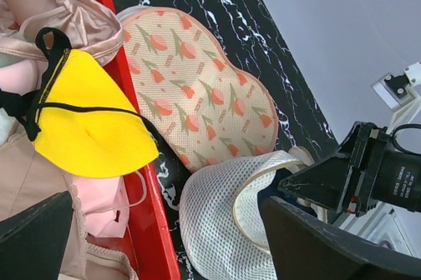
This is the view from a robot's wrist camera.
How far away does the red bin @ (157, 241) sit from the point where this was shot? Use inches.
14.7 in.
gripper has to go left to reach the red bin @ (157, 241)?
Yes.
